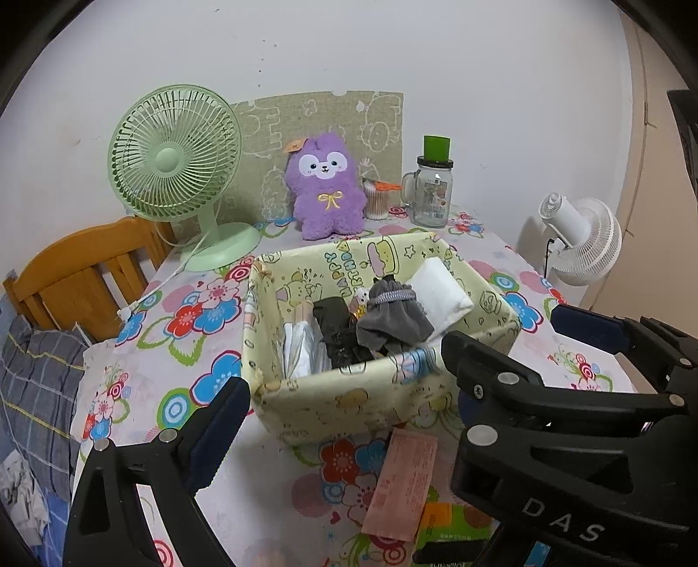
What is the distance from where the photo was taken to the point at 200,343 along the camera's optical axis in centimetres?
29.4

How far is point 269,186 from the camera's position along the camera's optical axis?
533 mm

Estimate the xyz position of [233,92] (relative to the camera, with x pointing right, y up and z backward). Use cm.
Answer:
(-24.1, 43.2, -37.7)

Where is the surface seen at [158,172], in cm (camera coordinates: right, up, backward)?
(-26.6, 18.3, -26.4)

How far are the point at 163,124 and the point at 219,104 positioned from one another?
83 mm

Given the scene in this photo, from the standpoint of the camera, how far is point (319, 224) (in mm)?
466

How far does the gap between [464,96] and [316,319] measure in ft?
2.068

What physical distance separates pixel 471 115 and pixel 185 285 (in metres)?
0.729

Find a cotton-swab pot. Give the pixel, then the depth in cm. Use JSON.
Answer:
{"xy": [378, 201], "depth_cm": 52.7}

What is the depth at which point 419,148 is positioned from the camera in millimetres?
536

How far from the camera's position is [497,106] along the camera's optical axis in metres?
0.473

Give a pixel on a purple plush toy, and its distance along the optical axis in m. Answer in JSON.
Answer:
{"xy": [327, 188], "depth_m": 0.449}

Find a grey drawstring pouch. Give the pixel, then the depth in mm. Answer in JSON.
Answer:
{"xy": [393, 319], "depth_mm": 197}

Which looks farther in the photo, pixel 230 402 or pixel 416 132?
pixel 416 132

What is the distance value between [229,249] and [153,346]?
22.5 cm

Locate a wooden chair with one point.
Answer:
(87, 271)

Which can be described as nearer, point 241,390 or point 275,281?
point 241,390

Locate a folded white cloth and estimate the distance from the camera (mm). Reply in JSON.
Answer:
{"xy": [441, 292], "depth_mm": 230}

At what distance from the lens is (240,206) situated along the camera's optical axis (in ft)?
1.791

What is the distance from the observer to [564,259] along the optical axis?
59.1cm

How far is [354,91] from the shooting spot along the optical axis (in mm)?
432

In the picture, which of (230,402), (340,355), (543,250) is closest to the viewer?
(230,402)

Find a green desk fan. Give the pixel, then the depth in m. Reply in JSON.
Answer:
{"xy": [175, 162], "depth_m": 0.267}
